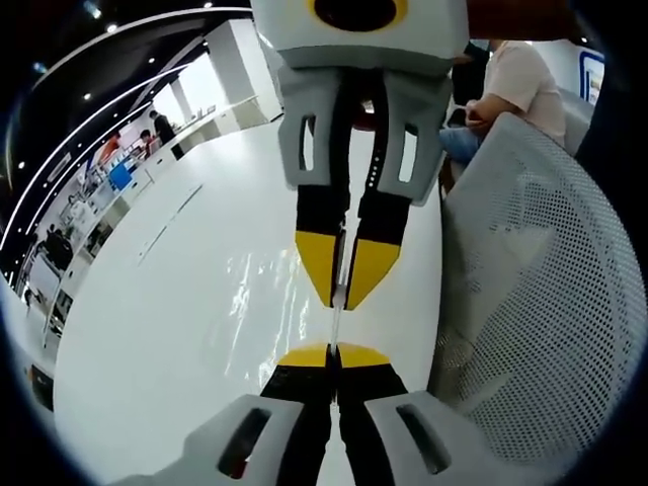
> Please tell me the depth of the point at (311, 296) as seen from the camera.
0.226 m
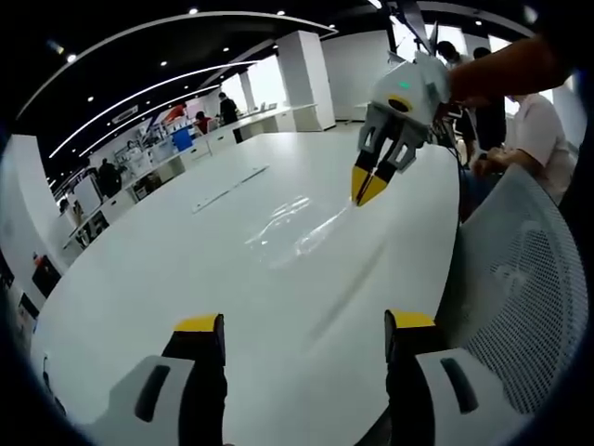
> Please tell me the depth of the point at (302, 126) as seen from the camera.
3.847 m
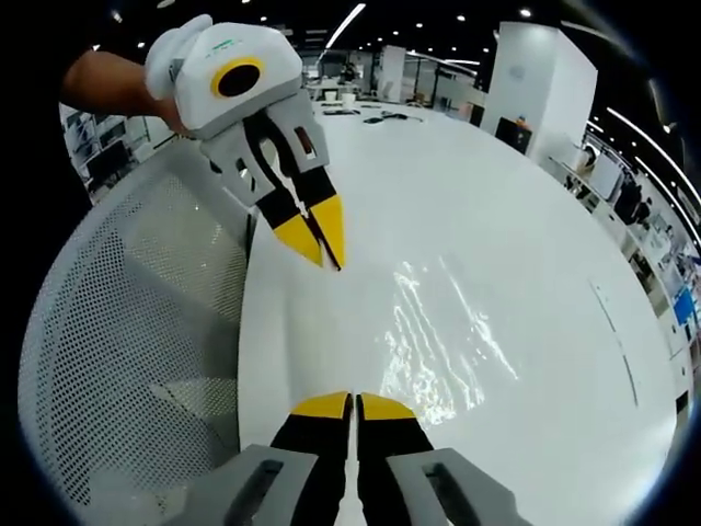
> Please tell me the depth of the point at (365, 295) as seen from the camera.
0.226 m
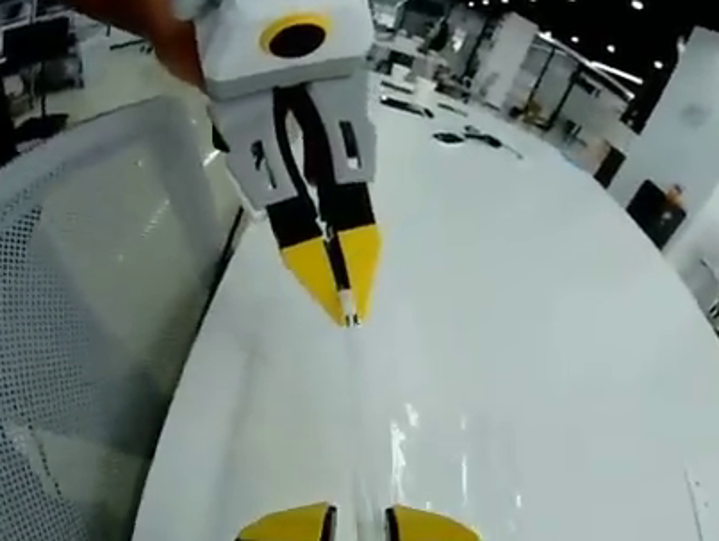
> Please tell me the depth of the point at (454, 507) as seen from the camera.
0.214 m
